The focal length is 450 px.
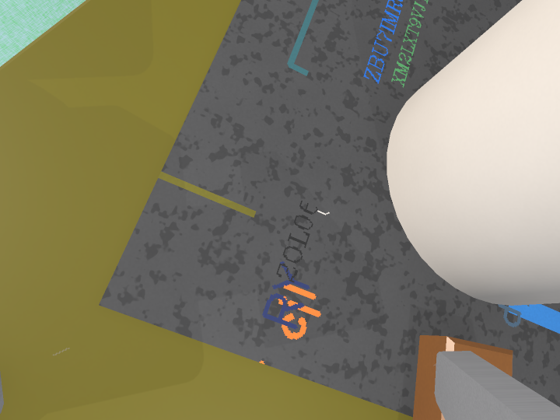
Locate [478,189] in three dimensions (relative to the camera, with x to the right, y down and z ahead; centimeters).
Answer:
(4.6, -0.5, 10.4)

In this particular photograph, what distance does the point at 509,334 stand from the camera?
0.451 ft

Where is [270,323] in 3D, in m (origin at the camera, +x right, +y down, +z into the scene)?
(-0.003, 0.030, 0.118)

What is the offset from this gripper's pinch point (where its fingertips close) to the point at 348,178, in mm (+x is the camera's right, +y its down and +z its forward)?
(33, -46, 38)

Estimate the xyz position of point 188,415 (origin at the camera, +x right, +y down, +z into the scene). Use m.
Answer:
(-0.022, 0.050, 0.107)

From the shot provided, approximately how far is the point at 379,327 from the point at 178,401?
0.188 feet

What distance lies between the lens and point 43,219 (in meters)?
0.109

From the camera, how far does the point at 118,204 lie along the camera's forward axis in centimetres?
11.5

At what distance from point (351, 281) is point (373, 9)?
9.4 centimetres

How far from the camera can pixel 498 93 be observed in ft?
0.313

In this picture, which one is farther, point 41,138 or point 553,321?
point 553,321

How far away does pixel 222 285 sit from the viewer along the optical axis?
0.116 m

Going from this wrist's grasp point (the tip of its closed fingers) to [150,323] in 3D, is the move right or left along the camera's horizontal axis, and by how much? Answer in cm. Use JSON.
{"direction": "left", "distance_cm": 1.9}

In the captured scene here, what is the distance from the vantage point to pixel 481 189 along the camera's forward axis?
0.338ft

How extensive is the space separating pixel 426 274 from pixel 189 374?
0.074 m

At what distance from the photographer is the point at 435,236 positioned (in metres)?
0.124

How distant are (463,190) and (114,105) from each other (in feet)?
0.306

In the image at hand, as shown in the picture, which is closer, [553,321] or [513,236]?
[513,236]

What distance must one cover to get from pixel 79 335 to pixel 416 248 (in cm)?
9.5

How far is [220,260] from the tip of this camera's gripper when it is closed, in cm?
3.2

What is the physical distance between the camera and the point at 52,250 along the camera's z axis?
108 millimetres

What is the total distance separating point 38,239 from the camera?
10.8cm

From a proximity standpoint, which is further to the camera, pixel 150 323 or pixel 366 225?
pixel 366 225

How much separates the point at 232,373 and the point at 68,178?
0.064 m
